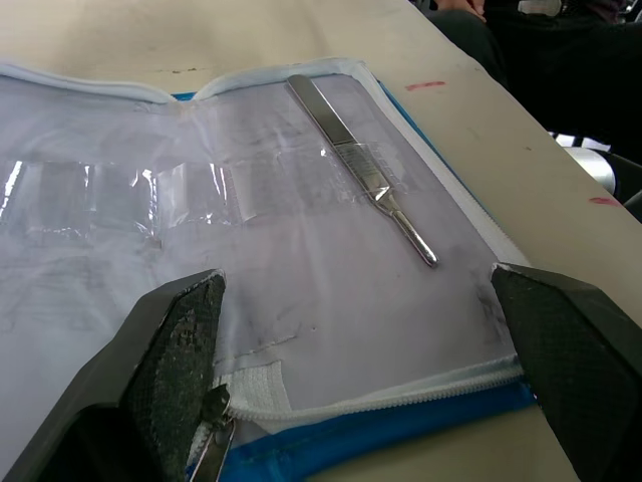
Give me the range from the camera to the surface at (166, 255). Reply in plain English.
Seen from the camera, the surface at (166, 255) lies at a depth of 4.2in.

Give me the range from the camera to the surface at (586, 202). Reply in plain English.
Seen from the camera, the surface at (586, 202) lies at a depth of 5.0in.

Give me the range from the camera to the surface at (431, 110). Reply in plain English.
Seen from the camera, the surface at (431, 110) lies at a depth of 6.5in.

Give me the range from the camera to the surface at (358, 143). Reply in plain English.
Seen from the camera, the surface at (358, 143) lies at a depth of 5.7in.

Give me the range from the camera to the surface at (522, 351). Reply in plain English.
Seen from the camera, the surface at (522, 351) lies at a depth of 3.3in.

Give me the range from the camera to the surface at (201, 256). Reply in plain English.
Seen from the camera, the surface at (201, 256) lies at a depth of 4.3in.

